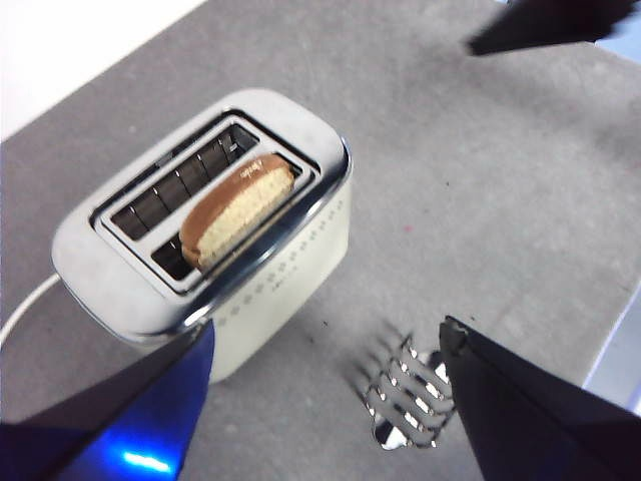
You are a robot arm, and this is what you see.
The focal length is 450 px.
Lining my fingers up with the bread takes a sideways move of 66 millimeters to the left.
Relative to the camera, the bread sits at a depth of 335 millimeters.
